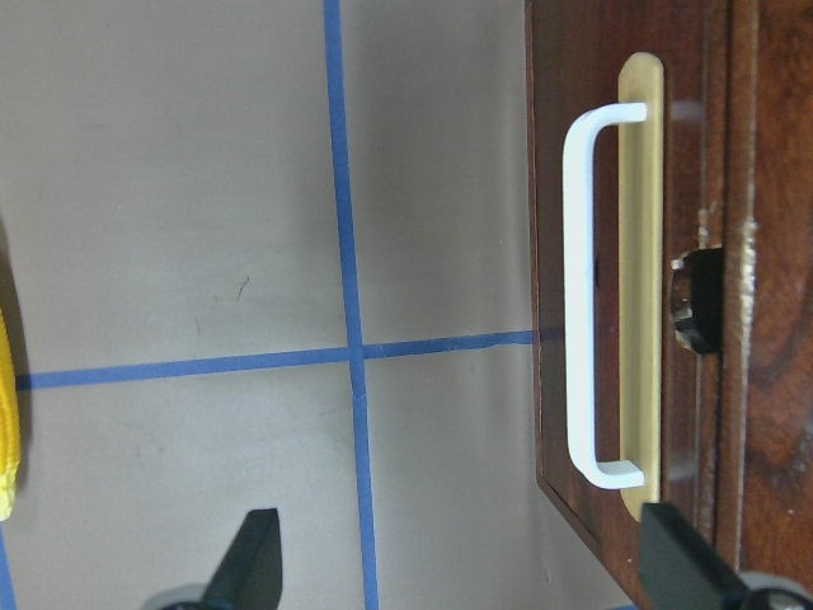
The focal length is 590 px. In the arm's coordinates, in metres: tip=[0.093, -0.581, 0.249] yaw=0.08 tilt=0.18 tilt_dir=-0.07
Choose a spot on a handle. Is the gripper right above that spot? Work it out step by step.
Handle: at (587, 299)
Spot straight below the gripper: (367, 342)
Gap right in the picture ≈ 0.084 m
Gap up in the picture ≈ 0.045 m
Picture right, in the arm's axes = (cos(yaw), sin(yaw)) = (cos(0.08), sin(0.08)) = (0.997, 0.080)
Picture up, in the arm's axes = (-sin(yaw), cos(yaw)) = (-0.080, 0.997)
Move = gap right × picture right + gap up × picture up = 0.084 × (0.997, 0.080) + 0.045 × (-0.080, 0.997) = (0.080, 0.052) m
Target = tip + move = (0.093, -0.581) + (0.080, 0.052) = (0.173, -0.529) m
Distance to move = √(0.080² + 0.052²) = 0.095 m
Lined up (within 0.02 m)? 0.095 ≥ 0.02, so no
